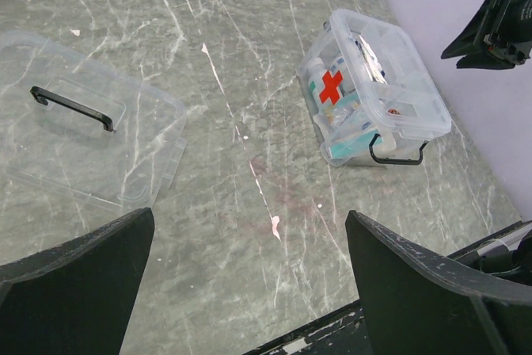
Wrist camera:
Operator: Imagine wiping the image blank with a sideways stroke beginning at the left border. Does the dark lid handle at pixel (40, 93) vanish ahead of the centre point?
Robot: yes
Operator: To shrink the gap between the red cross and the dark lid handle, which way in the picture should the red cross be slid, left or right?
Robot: left
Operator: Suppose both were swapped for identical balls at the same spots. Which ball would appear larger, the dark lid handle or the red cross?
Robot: the dark lid handle
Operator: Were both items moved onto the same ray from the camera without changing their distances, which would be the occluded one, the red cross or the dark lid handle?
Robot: the red cross
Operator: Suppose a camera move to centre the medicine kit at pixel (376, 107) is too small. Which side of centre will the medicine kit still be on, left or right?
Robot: right
